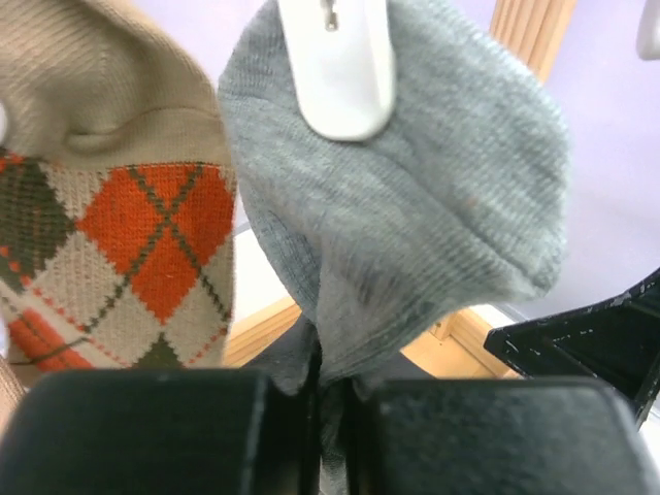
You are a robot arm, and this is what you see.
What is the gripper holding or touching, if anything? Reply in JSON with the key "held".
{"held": "grey fabric item, likely a sock"}
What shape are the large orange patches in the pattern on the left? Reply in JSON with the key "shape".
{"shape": "diamond"}
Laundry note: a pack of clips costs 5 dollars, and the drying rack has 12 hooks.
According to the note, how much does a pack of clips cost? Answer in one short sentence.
A pack of clips costs 5 dollars.
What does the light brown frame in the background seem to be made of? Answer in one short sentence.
It seems to be made of wood.
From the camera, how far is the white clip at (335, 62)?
about 6.6 centimeters
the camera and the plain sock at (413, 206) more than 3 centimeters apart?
yes
